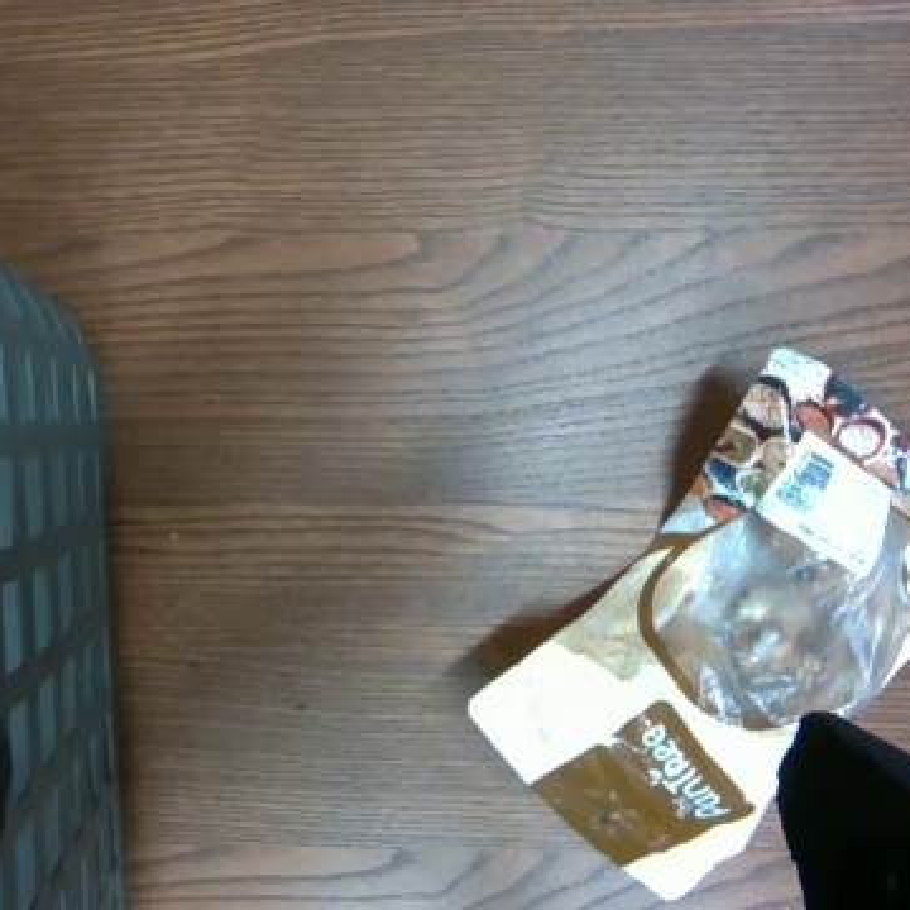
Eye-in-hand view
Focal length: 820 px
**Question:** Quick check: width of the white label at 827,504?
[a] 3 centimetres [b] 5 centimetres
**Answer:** [b] 5 centimetres

